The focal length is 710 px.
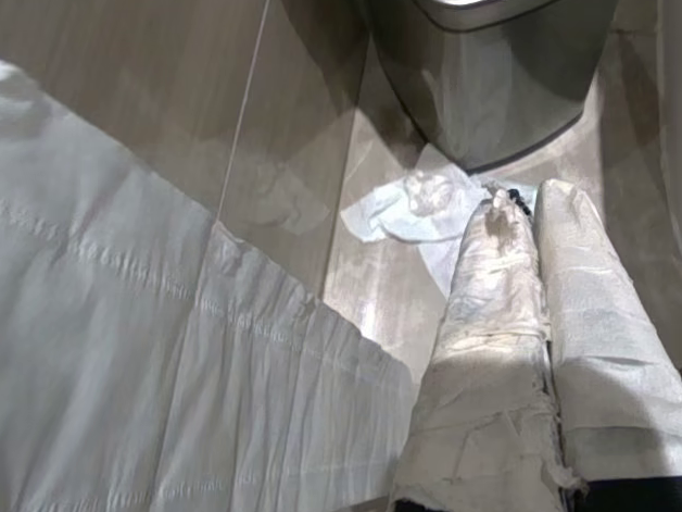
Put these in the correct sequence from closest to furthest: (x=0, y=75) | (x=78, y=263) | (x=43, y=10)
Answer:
1. (x=0, y=75)
2. (x=78, y=263)
3. (x=43, y=10)

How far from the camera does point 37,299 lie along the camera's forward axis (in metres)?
0.15

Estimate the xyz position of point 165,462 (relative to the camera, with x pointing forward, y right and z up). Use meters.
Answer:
(0.205, -0.046, -0.056)

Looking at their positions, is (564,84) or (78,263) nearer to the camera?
(78,263)

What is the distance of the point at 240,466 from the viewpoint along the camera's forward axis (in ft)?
0.85

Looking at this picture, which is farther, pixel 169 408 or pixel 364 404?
pixel 364 404

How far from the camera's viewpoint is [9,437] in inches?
5.63

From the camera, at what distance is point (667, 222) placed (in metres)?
0.70

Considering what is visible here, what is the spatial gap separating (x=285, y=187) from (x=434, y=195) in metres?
0.20

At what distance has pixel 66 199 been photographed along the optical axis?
0.498ft

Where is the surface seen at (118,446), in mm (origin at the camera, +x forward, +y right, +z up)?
(181, -51, -45)

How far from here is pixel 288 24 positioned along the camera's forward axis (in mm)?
568

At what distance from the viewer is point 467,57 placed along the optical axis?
0.53 metres

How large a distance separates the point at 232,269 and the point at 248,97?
30.2 centimetres

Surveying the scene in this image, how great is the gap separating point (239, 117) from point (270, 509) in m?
0.29

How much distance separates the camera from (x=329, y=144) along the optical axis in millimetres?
723

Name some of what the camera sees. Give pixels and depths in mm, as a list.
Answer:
- steel waste bin [491, 21]: 486 mm
